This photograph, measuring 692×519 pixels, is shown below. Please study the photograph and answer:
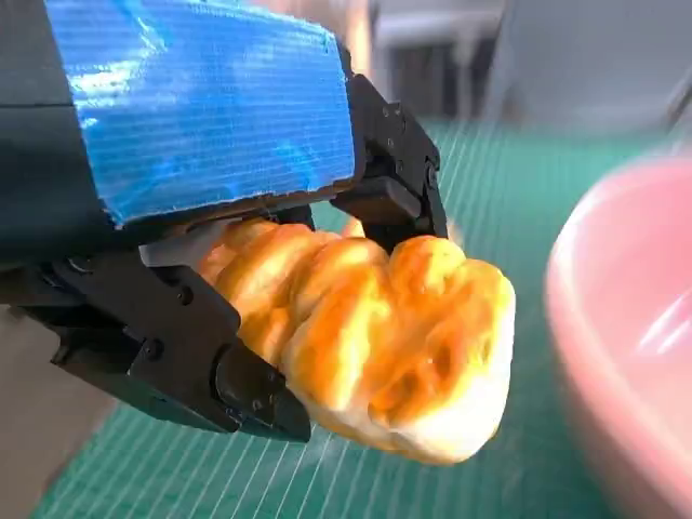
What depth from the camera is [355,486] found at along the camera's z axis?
19.1 cm

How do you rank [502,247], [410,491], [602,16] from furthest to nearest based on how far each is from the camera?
[602,16] → [502,247] → [410,491]

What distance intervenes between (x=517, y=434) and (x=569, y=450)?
0.023 m

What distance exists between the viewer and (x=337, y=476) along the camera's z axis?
0.640 ft

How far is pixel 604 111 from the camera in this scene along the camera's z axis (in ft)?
2.733

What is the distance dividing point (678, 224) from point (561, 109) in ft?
2.445

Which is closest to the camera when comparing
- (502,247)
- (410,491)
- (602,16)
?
(410,491)

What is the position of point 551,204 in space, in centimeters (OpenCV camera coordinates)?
(16.1, -4.5, 32.9)

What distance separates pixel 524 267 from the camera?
11.12 inches

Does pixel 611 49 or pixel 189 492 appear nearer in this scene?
pixel 189 492

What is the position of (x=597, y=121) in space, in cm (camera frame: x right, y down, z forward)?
(51.0, -28.4, 84.8)

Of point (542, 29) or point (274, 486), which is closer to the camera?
point (274, 486)

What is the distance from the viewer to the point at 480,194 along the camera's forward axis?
0.350 metres

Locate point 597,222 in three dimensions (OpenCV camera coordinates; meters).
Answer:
(0.107, -0.017, 0.178)

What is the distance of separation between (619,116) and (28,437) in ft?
3.355

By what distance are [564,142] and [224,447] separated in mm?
382

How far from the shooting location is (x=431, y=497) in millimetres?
184

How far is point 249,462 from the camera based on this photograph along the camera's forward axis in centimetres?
20.5

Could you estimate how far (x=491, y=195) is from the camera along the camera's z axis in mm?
347

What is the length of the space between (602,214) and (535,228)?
135mm

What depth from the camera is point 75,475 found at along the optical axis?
21.1 cm

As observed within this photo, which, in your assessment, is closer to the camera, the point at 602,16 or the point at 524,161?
the point at 524,161
